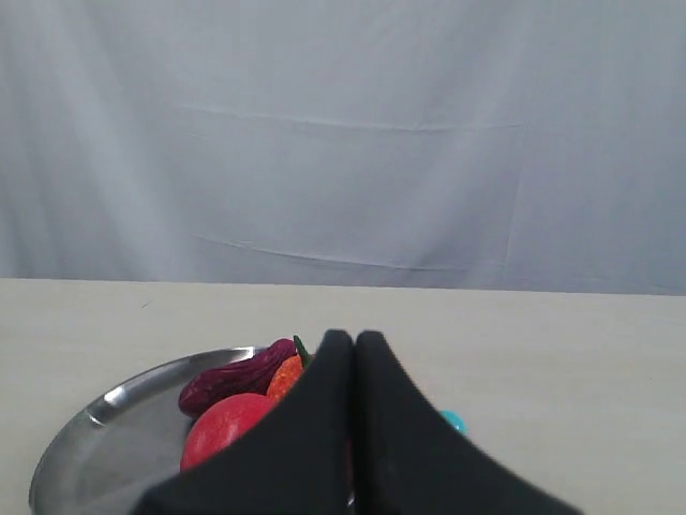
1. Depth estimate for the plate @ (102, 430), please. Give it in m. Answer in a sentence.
Looking through the camera, the plate @ (102, 430) is about 0.454 m away.
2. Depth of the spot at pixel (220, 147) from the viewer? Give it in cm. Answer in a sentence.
The distance from the camera to the spot at pixel (220, 147) is 97.3 cm.
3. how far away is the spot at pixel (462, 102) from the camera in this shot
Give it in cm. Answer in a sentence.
Measured from the camera, the spot at pixel (462, 102) is 92.1 cm away.
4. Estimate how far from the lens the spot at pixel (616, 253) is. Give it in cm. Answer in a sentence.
The z-distance from the camera to the spot at pixel (616, 253) is 96.6 cm.
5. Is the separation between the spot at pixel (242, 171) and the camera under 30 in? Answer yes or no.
no
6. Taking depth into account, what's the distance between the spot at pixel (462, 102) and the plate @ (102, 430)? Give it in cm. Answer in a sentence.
A straight line from the spot at pixel (462, 102) to the plate @ (102, 430) would be 73.9 cm long.
